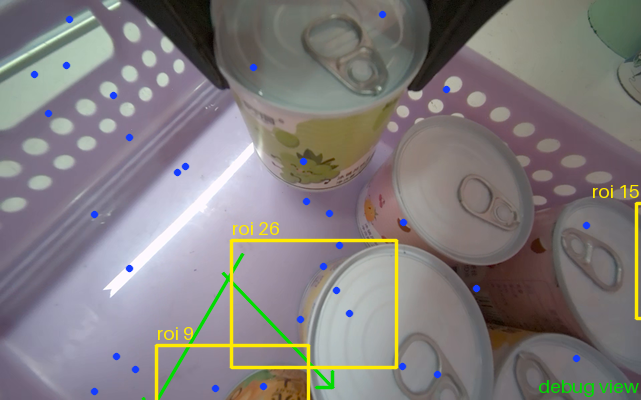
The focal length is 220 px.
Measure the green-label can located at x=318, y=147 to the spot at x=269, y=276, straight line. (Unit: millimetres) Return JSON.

{"answer_mm": 93}

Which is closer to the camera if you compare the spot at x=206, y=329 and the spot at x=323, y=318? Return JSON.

{"answer": "spot at x=323, y=318"}

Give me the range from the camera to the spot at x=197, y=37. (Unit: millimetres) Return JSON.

{"answer_mm": 69}

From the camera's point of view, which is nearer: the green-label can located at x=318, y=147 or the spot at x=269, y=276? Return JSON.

{"answer": "green-label can located at x=318, y=147"}

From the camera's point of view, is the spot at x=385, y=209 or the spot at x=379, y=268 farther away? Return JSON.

{"answer": "spot at x=385, y=209"}

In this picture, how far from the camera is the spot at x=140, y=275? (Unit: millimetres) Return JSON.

{"answer_mm": 136}

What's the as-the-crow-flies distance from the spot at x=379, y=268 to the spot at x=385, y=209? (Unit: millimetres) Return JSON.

{"answer_mm": 35}

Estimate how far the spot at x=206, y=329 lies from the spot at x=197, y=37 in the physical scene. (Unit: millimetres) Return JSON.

{"answer_mm": 137}

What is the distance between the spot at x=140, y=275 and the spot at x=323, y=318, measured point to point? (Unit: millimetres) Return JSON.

{"answer_mm": 121}

